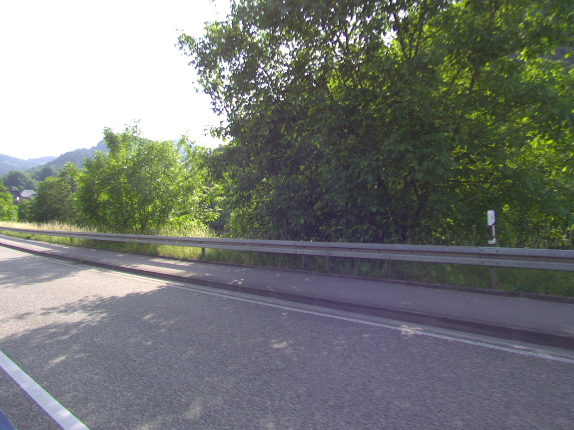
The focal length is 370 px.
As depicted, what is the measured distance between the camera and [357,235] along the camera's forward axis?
9.61 m

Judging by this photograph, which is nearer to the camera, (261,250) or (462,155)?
(462,155)

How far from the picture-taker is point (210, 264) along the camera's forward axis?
10809 mm

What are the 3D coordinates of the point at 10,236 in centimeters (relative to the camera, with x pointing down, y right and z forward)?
(167, -2236, 2923)

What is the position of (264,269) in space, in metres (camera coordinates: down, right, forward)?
(1.34, -0.58, 9.43)

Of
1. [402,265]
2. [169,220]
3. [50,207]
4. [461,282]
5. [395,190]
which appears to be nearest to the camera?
[461,282]

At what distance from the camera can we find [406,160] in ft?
27.5

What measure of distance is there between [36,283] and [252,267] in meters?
5.48

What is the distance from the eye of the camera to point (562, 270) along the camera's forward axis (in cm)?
598

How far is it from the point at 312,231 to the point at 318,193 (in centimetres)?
204

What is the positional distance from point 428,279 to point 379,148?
10.5ft

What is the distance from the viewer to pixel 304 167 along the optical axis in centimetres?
1026

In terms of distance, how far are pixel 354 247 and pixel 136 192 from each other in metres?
12.2

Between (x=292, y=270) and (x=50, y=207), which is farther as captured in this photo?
(x=50, y=207)

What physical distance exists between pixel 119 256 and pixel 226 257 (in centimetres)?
586

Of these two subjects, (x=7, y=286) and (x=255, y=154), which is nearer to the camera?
(x=7, y=286)

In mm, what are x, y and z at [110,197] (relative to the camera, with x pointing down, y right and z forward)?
(-877, -9166, 18923)

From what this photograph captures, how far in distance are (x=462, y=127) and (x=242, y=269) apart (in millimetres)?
6054

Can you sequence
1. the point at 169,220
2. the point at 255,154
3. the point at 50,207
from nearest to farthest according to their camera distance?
the point at 255,154
the point at 169,220
the point at 50,207

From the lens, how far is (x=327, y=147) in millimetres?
9272

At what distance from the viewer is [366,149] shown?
858 centimetres

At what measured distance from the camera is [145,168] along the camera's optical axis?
1683 centimetres

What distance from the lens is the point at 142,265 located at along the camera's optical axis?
38.0ft
